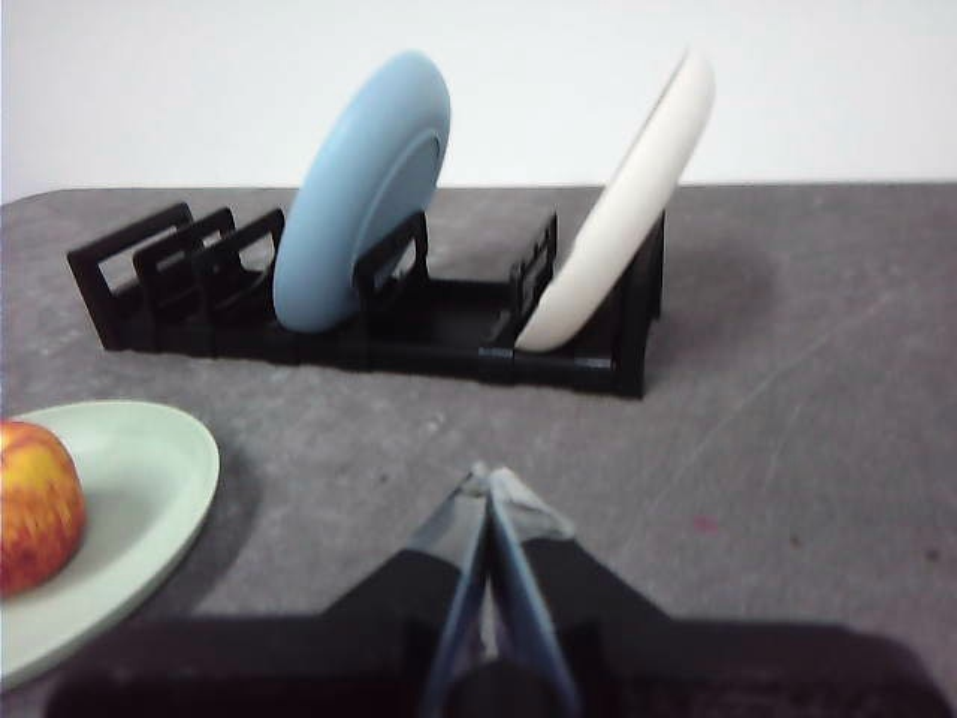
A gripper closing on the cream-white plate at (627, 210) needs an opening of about 3cm.
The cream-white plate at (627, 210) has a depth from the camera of 32cm.
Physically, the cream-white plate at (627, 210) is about 17cm in length.
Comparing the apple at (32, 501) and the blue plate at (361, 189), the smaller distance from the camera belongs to the apple.
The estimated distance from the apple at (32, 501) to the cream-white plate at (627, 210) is 29cm.
